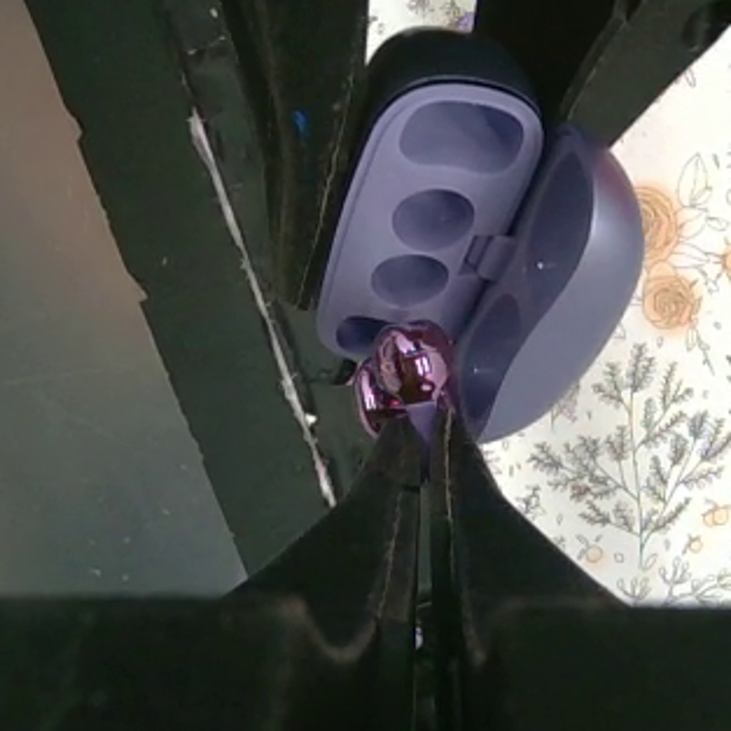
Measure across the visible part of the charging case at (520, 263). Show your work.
True span ≈ 4.7 cm
Edge pixels: (357, 163), (618, 323)
Span in pixels = √((618 - 357)² + (323 - 163)²) = 306 px
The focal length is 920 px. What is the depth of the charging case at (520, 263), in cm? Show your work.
Depth = focal length × true span / span in pixels = 920 × 4.7 / 306 = 14.1 cm
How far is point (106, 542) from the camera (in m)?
0.47
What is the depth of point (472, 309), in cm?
16.5
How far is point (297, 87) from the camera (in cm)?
13.0
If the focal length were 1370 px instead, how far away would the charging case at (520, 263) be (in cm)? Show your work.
Depth = focal length × true span / span in pixels = 1370 × 4.7 / 306 = 21.0 cm
